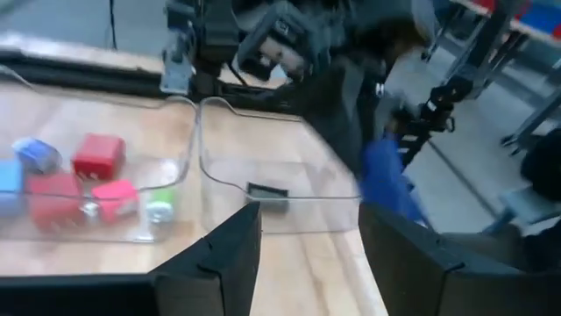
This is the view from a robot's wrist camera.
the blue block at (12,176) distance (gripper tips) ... 37.3 centimetres
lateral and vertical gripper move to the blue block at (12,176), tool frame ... left by 31.3 centimetres, down by 6.9 centimetres
